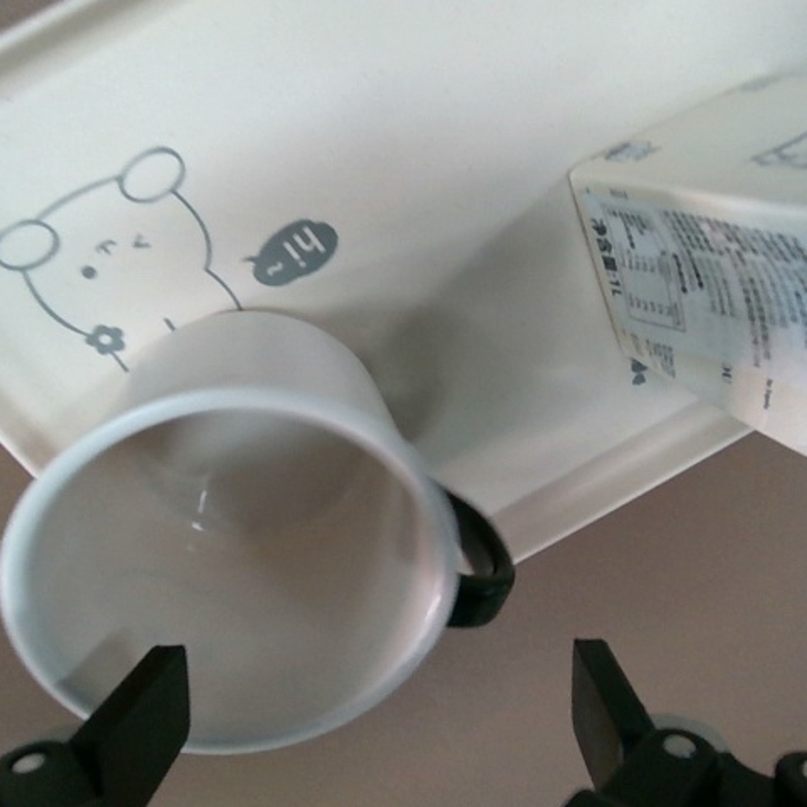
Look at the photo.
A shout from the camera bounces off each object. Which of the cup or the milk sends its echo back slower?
the cup
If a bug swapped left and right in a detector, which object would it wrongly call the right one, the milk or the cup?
the cup
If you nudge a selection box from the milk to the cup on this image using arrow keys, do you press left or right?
left
